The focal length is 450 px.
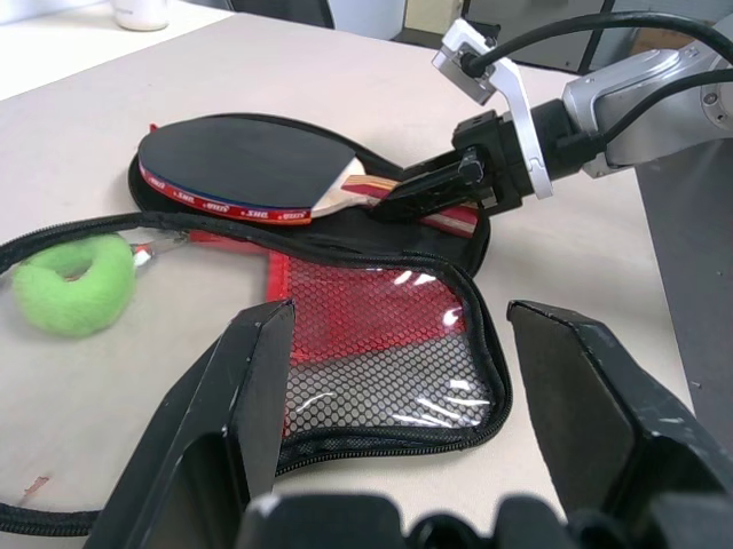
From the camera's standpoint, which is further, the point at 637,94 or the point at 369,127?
the point at 369,127

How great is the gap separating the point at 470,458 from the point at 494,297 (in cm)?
11.1

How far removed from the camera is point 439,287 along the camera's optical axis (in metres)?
0.27

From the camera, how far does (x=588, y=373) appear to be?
70 millimetres

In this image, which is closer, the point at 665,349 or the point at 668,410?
the point at 668,410

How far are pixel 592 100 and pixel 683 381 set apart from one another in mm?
166

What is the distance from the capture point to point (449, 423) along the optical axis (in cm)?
20.6

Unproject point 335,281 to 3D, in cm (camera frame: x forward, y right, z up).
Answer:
(26.3, -1.9, -0.4)

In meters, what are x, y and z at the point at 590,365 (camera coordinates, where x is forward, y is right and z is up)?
(0.070, 0.035, -0.014)

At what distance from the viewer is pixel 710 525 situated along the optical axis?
0.176ft

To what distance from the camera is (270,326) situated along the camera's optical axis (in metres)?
0.08

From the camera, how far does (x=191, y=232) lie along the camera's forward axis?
290 mm

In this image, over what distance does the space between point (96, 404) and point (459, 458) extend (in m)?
0.17

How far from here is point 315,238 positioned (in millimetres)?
295

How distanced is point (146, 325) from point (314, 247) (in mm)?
105

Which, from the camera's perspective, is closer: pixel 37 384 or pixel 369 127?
pixel 37 384

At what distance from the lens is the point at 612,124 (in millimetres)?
253

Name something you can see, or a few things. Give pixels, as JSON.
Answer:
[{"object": "table tennis paddle", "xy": [246, 160]}]
